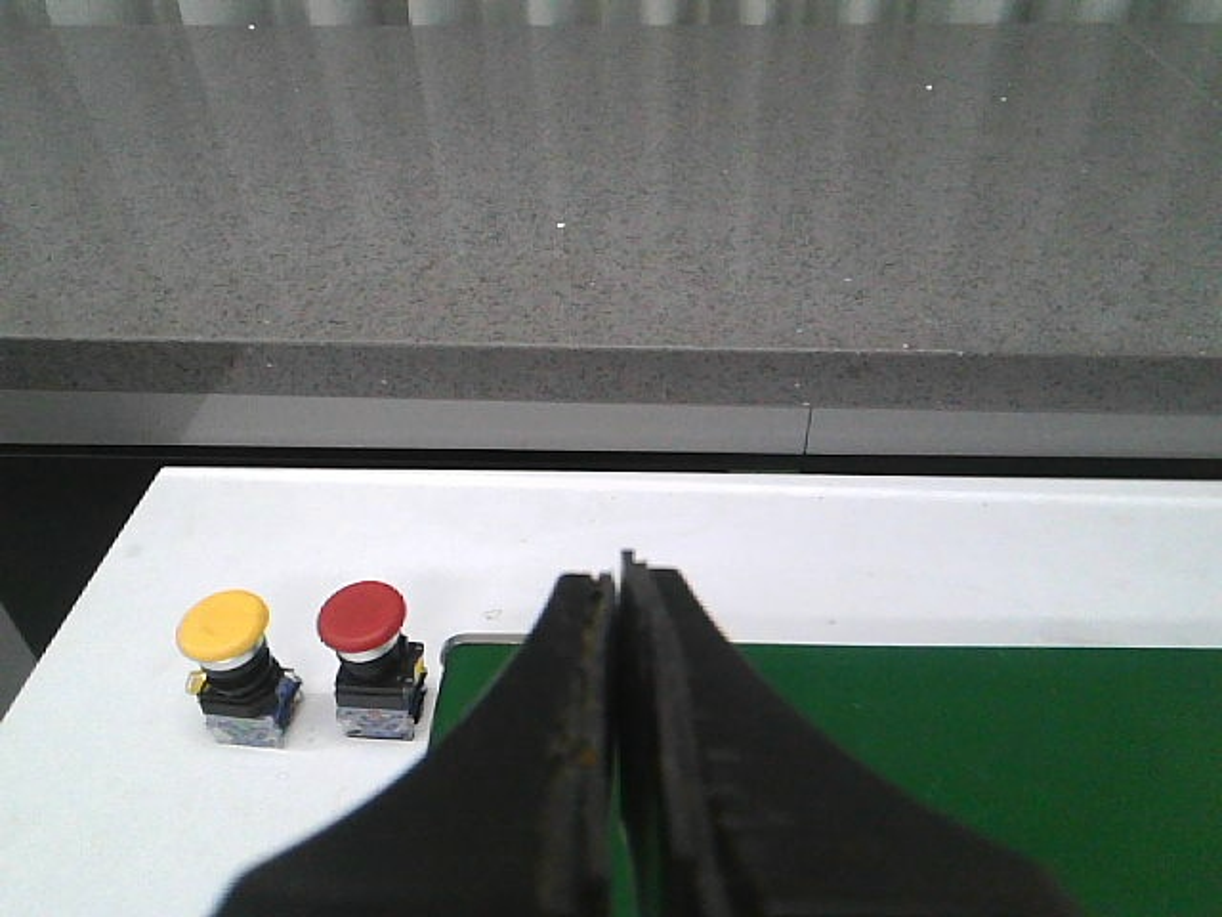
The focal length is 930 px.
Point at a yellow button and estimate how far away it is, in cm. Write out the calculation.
Pixel: (226, 652)
Opposite edges: (178, 626), (266, 626)
Size in pixels = 266 − 178 = 88 px
Physical size ≈ 3.7 cm
Distance from the camera = focal length × physical size ÷ size in pixels = 930 × 3.7 ÷ 88 = 39.1 cm
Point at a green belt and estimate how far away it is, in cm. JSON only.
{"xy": [955, 755], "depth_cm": 35.9}
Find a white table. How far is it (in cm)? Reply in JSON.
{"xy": [860, 554], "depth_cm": 53.7}
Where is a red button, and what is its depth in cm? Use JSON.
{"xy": [367, 640], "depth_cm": 40.8}
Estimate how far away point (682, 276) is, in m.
0.598
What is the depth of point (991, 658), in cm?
39.3
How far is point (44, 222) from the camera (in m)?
0.675
